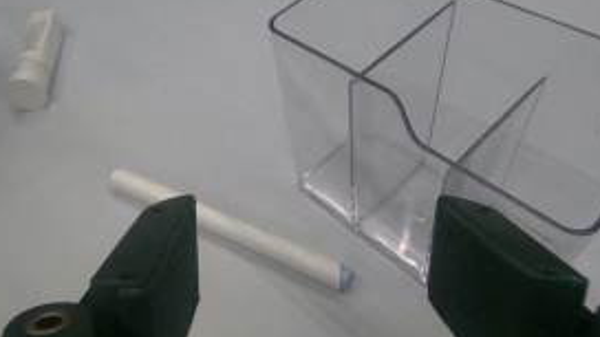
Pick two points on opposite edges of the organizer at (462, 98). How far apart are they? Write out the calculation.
True size ≈ 11.5 cm
Edge pixels: (410, 275), (508, 5)
Apparent size = √((508 - 410)² + (275 - 5)²) = 287 px
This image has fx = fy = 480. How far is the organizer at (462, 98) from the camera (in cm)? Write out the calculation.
Distance = focal length × true size / apparent size = 480 × 11.5 / 287 = 19.2 cm
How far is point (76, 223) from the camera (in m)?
0.268
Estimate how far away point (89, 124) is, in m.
0.315
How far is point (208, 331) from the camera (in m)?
0.220
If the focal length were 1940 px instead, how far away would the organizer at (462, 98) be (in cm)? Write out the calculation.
Distance = focal length × true size / apparent size = 1940 × 11.5 / 287 = 77.7 cm
